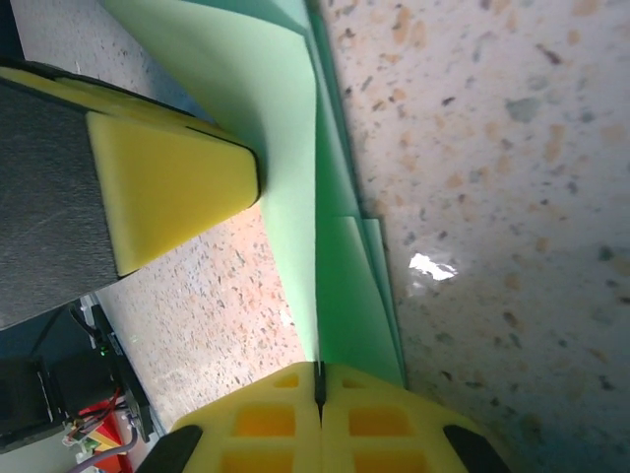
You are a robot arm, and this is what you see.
**Question:** Find the distance between the layered paper at (285, 128) and the camera.
A: 16.3 centimeters
B: 28.7 centimeters
C: 5.3 centimeters
D: 9.3 centimeters
**Answer:** D

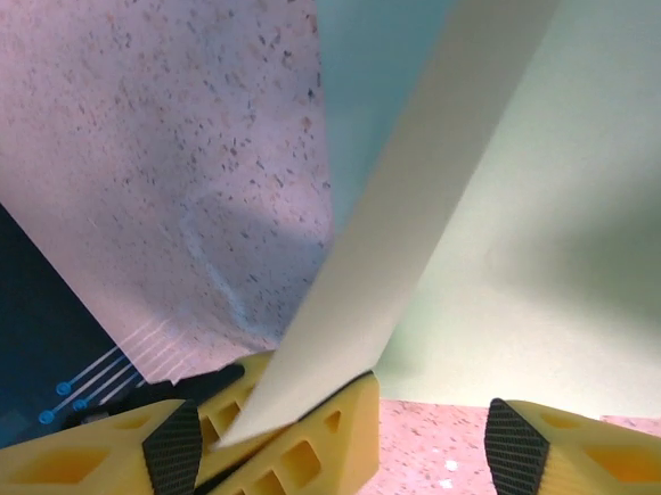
**Question:** Find the distance between the spot at pixel (169, 58) and the camera.
A: 6.6 centimeters
B: 14.4 centimeters
**Answer:** B

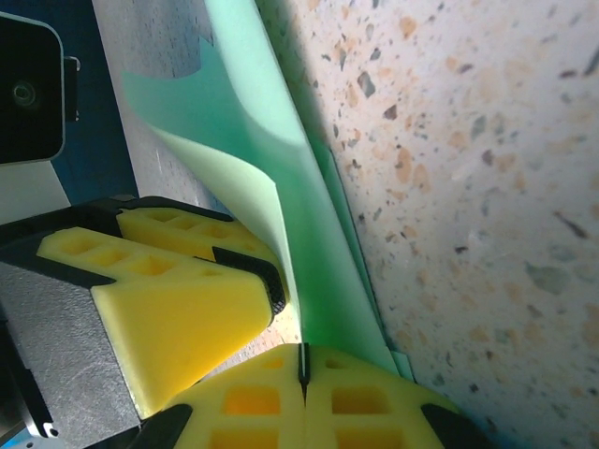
**Question:** Find the distance between the paper plane at (253, 140) and the camera.
A: 4.0 centimeters
B: 16.2 centimeters
C: 6.3 centimeters
D: 10.1 centimeters
**Answer:** D

